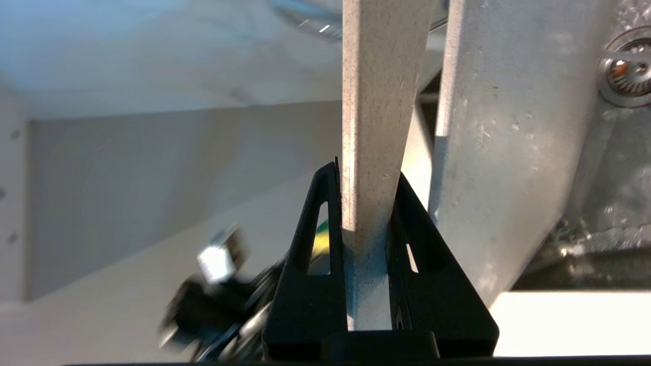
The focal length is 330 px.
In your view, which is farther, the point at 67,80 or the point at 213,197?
the point at 213,197

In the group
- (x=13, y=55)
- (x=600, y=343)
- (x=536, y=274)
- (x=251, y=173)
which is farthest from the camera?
(x=251, y=173)

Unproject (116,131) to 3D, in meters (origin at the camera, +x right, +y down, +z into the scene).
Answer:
(-0.459, -0.116, 0.698)

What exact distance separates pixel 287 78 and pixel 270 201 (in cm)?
29.1

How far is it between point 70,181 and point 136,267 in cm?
21.5

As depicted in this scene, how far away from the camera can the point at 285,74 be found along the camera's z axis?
75.4cm

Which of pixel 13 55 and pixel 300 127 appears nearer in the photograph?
pixel 13 55

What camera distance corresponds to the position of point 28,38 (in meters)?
0.476

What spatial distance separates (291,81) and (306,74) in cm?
4.0

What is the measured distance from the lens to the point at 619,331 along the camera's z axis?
345 millimetres

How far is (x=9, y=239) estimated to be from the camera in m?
0.541

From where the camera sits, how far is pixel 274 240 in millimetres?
747

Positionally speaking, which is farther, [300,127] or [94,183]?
[300,127]

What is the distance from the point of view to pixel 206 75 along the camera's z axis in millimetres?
689

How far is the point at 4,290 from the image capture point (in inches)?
20.74

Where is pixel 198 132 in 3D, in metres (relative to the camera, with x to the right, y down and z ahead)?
(-0.306, -0.123, 0.765)

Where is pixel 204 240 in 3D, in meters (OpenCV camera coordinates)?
(-0.263, 0.116, 0.688)

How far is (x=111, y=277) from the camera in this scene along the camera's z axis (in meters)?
0.605

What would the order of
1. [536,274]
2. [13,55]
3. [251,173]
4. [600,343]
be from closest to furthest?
[600,343]
[13,55]
[536,274]
[251,173]

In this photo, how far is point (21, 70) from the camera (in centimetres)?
52.9

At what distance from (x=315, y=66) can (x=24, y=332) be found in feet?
2.401

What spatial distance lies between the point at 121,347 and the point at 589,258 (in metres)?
0.849

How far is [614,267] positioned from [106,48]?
91.2 centimetres
